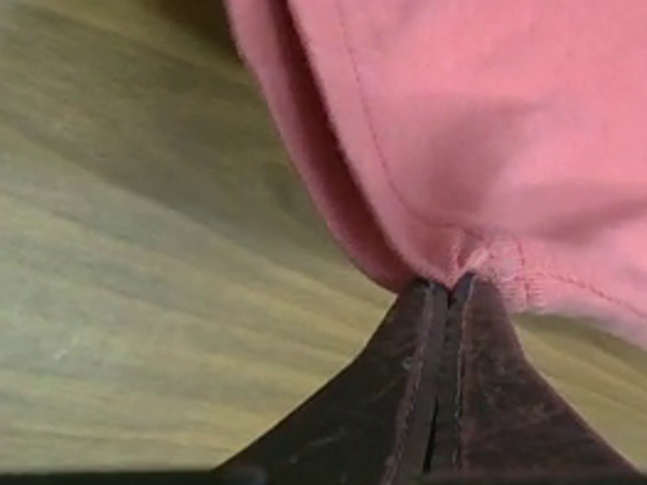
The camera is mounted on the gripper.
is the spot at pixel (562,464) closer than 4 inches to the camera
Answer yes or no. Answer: yes
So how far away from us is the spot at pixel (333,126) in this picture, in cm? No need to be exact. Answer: 21 centimeters
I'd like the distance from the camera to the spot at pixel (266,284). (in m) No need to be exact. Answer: 0.24 meters
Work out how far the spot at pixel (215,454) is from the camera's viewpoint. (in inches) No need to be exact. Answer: 10 inches
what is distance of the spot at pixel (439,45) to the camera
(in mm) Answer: 243 millimeters
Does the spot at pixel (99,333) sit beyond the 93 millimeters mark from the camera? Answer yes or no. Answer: yes
